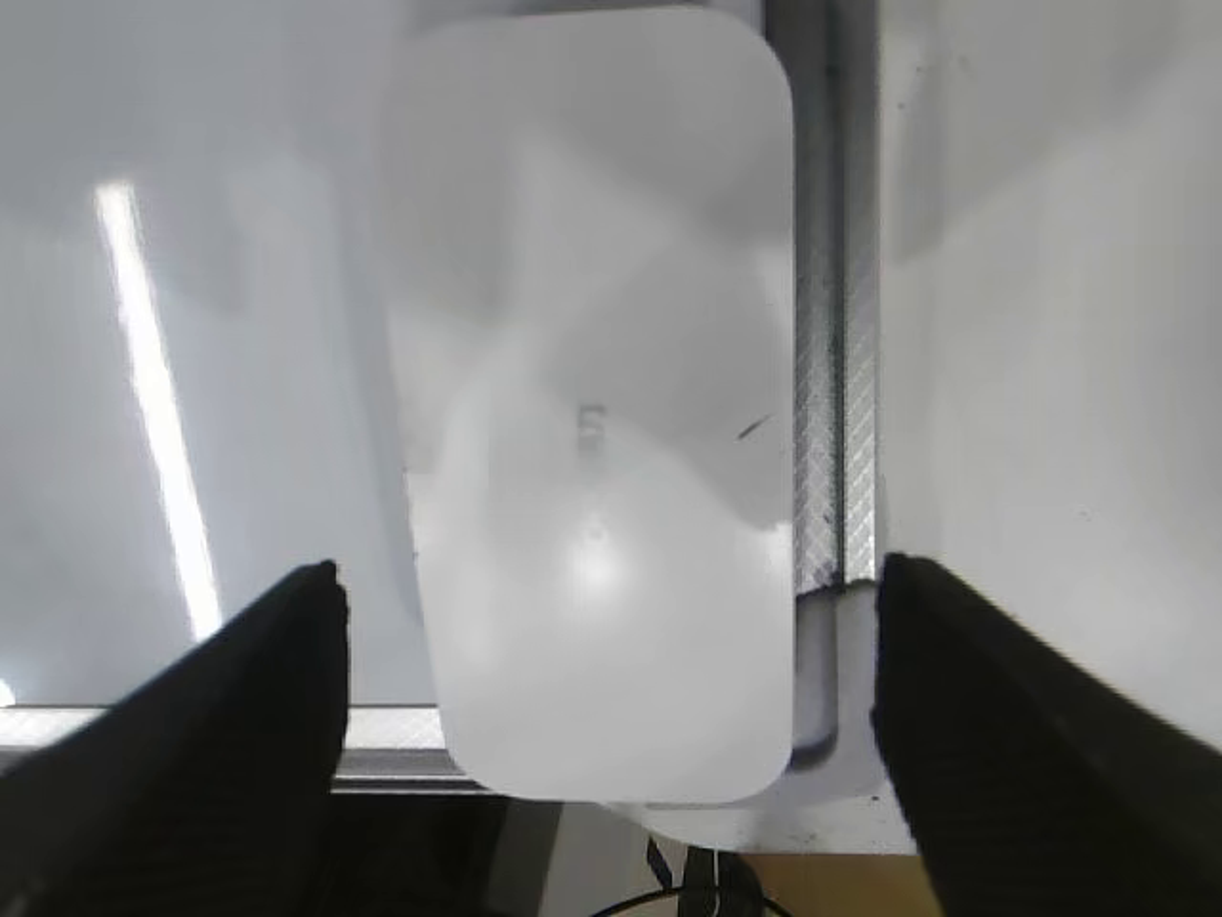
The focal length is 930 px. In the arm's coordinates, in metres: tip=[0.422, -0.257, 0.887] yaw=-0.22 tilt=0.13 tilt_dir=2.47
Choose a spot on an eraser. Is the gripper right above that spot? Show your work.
Eraser: pixel (596, 402)
Where the gripper would land: (625, 512)
Gap right in the image ≈ -0.005 m
Gap up in the image ≈ 0.017 m
Image right, in the arm's axes = (cos(yaw), sin(yaw)) = (cos(-0.22), sin(-0.22)) = (0.976, -0.218)
Image up, in the arm's axes = (-sin(yaw), cos(yaw)) = (0.218, 0.976)
Move = gap right × image right + gap up × image up = -0.005 × (0.976, -0.218) + 0.017 × (0.218, 0.976) = (-0.001, 0.018) m
Target = tip + move = (0.422, -0.257) + (-0.001, 0.018) = (0.421, -0.239) m
Distance to move = √((-0.001)² + 0.018²) = 0.018 m
Lined up (within 0.02 m)? 0.018 < 0.02, so yes
